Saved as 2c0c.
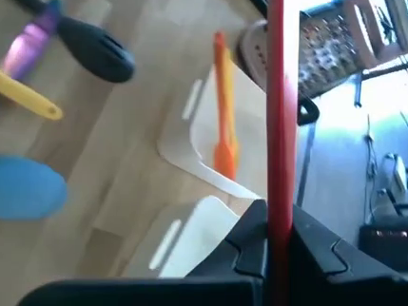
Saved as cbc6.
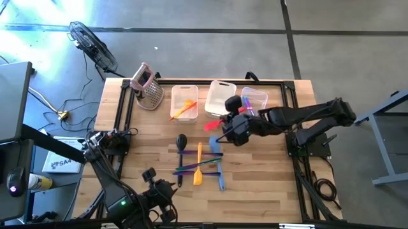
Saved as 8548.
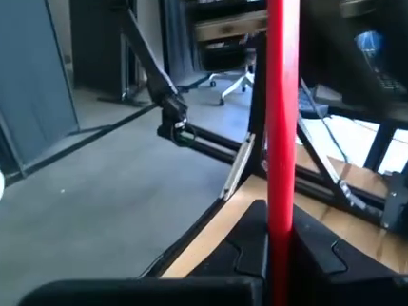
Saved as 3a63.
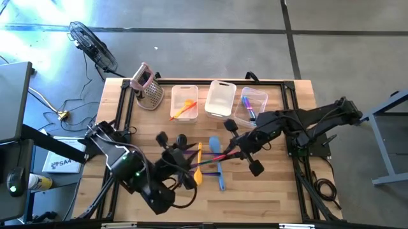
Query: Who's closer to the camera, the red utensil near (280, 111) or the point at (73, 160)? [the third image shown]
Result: The red utensil near (280, 111)
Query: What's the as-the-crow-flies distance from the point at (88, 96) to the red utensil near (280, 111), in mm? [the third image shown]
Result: 3167mm
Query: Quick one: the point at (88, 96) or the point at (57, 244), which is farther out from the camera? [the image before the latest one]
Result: The point at (88, 96)
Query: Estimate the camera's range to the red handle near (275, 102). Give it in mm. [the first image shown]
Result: 75mm
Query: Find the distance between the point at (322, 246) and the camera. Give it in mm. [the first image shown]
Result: 67mm
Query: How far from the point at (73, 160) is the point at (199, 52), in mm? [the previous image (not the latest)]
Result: 2195mm
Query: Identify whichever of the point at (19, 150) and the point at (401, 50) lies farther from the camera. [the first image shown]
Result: The point at (401, 50)
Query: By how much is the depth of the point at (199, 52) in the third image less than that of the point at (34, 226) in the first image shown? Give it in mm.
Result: 123mm
